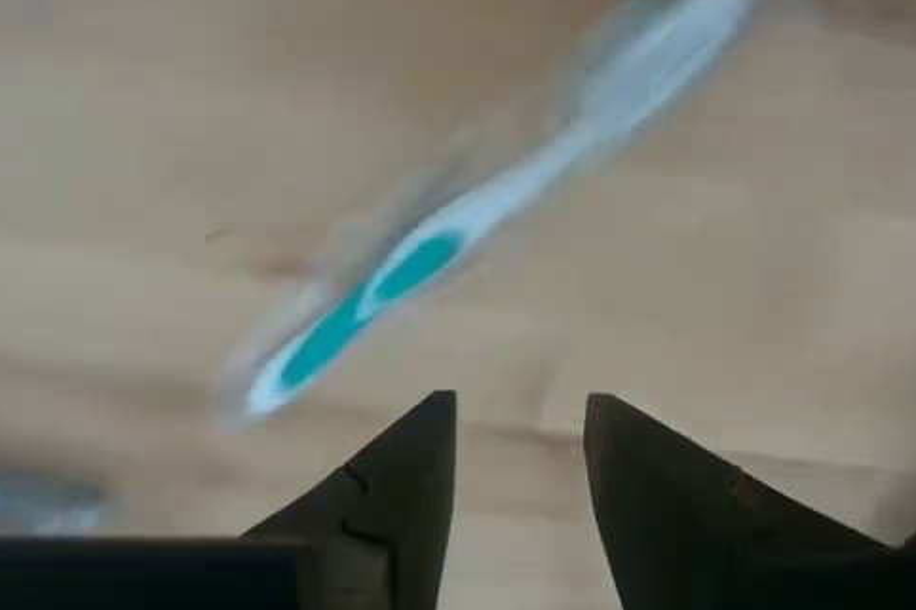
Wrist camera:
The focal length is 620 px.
Determine whether the gripper is lined up with the blue-white toothbrush near (658, 59) to a tolerance of 0.029 m. Reply YES or NO. Answer: NO
How far forward is the blue-white toothbrush near (658, 59), measured from the fingertips along where the gripper points? Answer: Around 0.048 m
